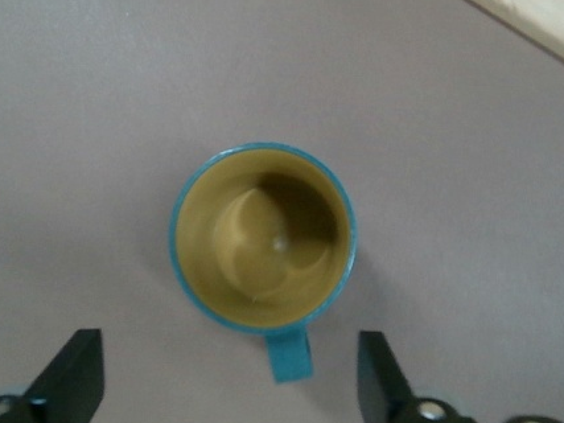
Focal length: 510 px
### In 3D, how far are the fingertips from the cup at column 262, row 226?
About 6.1 in.

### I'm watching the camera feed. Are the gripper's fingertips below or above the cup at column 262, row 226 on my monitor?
Below.

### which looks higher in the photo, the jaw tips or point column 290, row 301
Point column 290, row 301.

